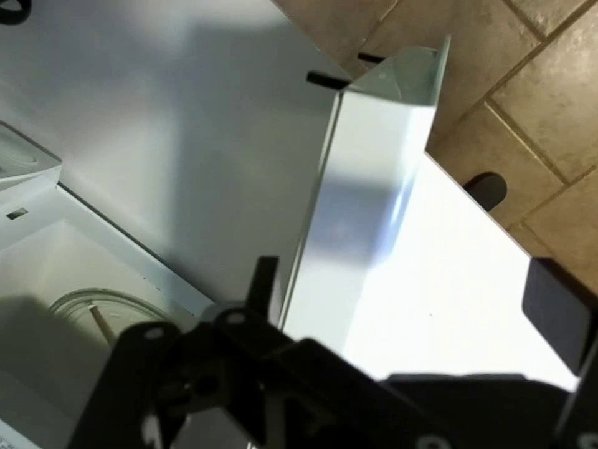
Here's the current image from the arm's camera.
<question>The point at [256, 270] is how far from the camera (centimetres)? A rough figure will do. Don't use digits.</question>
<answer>Fourteen centimetres.</answer>
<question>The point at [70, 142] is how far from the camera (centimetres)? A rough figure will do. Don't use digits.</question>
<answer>Fifty-seven centimetres.</answer>
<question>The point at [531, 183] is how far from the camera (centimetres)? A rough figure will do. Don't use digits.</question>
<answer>One hundred fifteen centimetres.</answer>
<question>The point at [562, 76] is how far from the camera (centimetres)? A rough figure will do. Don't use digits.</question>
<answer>One hundred three centimetres.</answer>
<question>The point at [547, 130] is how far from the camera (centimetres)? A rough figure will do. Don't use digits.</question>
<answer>One hundred nine centimetres.</answer>
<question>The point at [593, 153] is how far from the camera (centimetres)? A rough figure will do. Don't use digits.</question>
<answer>One hundred eight centimetres.</answer>
